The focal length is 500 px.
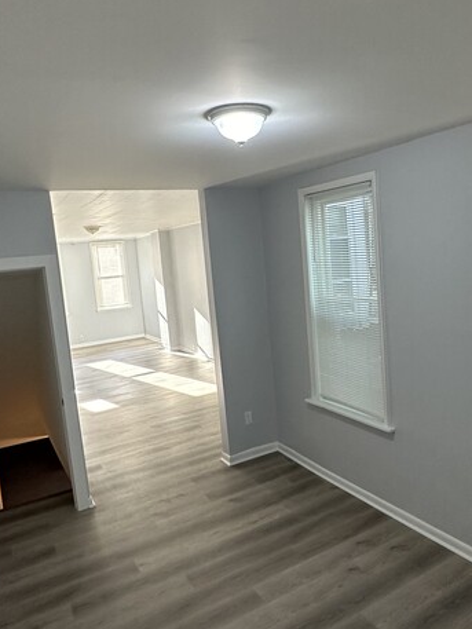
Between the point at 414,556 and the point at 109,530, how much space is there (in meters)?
2.15

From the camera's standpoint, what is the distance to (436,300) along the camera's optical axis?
2952 millimetres

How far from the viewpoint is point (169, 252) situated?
34.9 feet

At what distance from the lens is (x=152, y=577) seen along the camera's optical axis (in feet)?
10.4

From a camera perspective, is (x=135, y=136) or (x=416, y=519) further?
(x=416, y=519)

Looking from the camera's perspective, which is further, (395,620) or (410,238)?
(410,238)

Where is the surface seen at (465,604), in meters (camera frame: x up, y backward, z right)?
(-1.53, -2.62, 1.22)

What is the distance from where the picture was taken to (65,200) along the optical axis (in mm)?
5291

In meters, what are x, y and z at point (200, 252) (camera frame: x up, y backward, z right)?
(1.17, -9.42, -0.64)

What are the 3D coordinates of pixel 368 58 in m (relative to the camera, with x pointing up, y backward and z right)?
(0.85, -1.63, 0.44)

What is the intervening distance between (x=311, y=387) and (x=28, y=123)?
2988 millimetres

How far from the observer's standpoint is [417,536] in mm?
3285

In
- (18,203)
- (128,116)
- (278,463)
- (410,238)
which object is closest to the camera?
(128,116)

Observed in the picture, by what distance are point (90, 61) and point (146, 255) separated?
10.8 meters

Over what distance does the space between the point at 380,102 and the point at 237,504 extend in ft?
10.1

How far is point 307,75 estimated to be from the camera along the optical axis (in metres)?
1.74

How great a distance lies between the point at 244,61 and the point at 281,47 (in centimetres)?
14

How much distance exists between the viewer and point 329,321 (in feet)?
13.0

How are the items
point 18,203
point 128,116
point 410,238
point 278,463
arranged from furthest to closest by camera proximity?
point 278,463
point 18,203
point 410,238
point 128,116

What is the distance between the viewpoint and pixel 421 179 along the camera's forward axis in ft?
9.56

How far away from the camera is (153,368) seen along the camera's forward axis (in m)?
9.34

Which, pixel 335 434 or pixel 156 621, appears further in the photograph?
pixel 335 434

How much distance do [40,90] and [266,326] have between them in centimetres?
329
